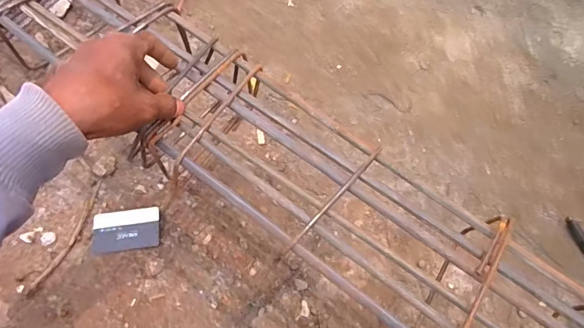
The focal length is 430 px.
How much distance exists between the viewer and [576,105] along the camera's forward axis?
0.716 metres

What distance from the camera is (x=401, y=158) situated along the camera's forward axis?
0.641 meters

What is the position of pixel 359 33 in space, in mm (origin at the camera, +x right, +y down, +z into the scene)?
(117, -229, 746)

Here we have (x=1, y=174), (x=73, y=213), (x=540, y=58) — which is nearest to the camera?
(x=1, y=174)

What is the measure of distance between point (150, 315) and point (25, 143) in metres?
0.329

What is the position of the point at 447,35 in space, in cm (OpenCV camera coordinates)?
(27.4, -22.7, 75.2)

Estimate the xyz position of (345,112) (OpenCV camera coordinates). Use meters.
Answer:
(0.084, -0.080, 0.667)

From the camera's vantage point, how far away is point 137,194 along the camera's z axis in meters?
0.608

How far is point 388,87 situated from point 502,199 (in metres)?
0.243

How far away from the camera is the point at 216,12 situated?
75.7 cm

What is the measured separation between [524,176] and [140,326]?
58.1 cm

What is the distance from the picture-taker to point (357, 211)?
0.604 metres

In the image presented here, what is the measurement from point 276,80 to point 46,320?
1.515 feet

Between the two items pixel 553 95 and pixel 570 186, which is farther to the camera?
pixel 553 95

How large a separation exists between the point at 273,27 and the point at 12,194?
0.548 meters

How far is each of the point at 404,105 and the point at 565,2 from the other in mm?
422

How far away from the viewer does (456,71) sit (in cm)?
71.7

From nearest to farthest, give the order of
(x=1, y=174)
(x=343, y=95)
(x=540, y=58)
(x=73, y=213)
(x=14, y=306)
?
(x=1, y=174)
(x=14, y=306)
(x=73, y=213)
(x=343, y=95)
(x=540, y=58)

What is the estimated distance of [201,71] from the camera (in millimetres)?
446

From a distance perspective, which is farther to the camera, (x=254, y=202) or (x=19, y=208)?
(x=254, y=202)

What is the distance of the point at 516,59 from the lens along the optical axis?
2.440ft

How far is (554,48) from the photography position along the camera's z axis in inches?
29.98
